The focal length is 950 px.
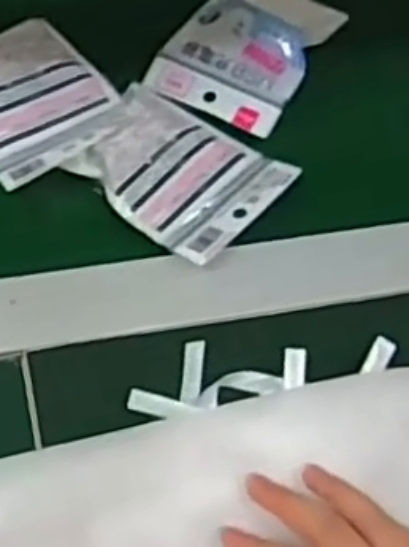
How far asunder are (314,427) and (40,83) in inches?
11.35

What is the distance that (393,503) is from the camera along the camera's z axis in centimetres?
51.0

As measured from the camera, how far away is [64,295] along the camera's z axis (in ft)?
1.801

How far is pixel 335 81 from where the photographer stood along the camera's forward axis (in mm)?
659

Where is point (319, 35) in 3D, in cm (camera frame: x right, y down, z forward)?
(8.1, -16.8, 69.3)

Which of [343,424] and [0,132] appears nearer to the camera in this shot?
[343,424]

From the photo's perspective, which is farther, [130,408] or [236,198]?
[236,198]

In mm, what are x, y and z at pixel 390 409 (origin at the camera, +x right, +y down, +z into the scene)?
(103, 76, 525)

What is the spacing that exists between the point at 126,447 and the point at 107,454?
1.1cm

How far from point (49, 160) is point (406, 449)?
0.918 feet

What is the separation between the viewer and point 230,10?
68.8 centimetres

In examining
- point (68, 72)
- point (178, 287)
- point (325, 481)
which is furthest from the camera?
point (68, 72)

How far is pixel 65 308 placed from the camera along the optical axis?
0.546 meters

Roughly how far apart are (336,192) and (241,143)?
0.084 m

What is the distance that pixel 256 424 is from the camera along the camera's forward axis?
52.1 centimetres

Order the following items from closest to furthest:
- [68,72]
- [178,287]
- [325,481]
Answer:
[325,481]
[178,287]
[68,72]

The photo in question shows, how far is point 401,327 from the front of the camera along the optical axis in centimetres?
54.2

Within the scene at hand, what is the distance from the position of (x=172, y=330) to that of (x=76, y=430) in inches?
3.20

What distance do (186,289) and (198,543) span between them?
158mm

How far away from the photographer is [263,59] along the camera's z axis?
0.672 metres

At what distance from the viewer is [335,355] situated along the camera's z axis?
1.761 ft

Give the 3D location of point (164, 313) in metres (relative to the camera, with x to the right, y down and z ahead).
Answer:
(-0.024, 0.023, 0.553)

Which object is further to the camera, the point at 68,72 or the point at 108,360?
the point at 68,72
